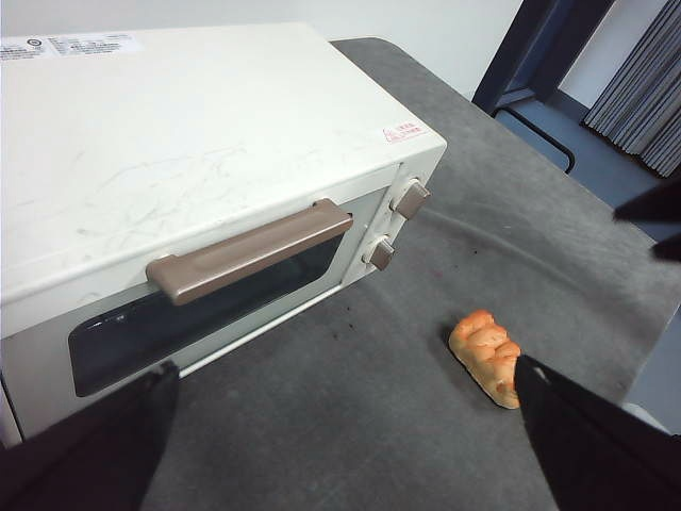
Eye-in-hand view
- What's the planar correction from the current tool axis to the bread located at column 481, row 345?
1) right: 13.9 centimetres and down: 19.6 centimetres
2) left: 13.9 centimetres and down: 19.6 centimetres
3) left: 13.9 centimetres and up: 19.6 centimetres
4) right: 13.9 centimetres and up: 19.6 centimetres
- 1
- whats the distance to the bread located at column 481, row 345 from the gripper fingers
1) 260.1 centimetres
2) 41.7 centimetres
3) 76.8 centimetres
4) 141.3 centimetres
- 2
